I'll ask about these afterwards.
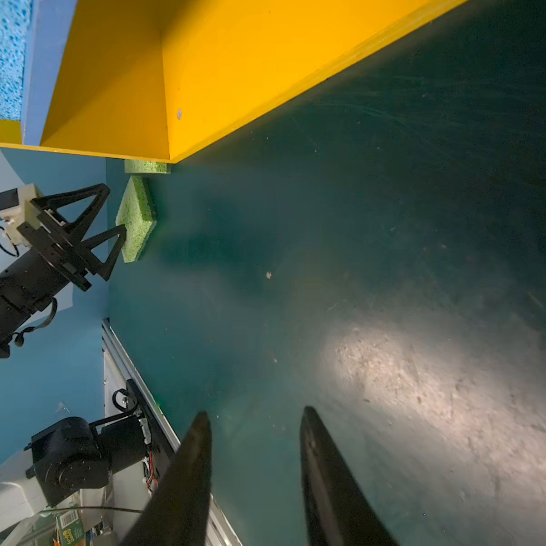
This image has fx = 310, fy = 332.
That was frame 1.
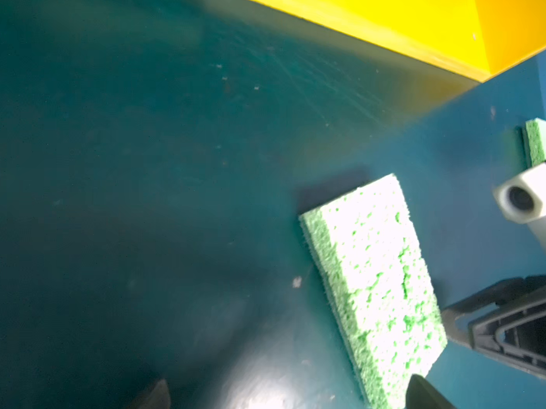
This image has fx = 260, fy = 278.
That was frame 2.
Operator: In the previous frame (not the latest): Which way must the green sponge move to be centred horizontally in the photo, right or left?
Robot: right
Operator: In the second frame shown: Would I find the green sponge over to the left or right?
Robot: right
